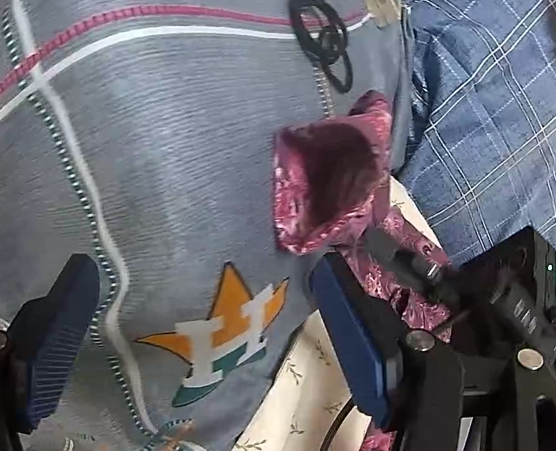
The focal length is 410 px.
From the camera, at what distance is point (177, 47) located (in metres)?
0.167

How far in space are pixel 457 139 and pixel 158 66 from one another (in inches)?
18.68

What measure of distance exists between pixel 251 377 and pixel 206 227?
15.5 centimetres

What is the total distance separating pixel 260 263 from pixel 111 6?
5.72 inches

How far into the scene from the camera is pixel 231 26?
0.646 feet

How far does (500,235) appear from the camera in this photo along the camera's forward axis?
57.2 cm

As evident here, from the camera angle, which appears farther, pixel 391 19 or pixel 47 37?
pixel 391 19

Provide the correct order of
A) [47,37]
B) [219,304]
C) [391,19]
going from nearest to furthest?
[47,37] → [219,304] → [391,19]

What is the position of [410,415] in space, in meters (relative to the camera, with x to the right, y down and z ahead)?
(0.025, 0.035, 0.066)

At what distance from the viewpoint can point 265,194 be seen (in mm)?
206

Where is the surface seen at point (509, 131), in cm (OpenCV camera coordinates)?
(34.0, -11.6, 50.7)

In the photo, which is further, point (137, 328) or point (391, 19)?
point (391, 19)

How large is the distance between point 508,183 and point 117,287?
0.563m

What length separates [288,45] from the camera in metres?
0.238

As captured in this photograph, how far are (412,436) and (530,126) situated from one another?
0.584 metres

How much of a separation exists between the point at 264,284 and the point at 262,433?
14.3 centimetres

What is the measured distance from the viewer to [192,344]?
19.9 cm

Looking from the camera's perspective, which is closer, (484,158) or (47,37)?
(47,37)

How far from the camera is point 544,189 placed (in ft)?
1.747

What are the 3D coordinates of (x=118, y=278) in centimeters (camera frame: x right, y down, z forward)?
(-6.9, 2.5, 16.9)

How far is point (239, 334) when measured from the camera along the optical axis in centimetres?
21.7

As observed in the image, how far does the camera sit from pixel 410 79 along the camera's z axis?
50.8 cm

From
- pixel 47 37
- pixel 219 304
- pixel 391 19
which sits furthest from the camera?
pixel 391 19
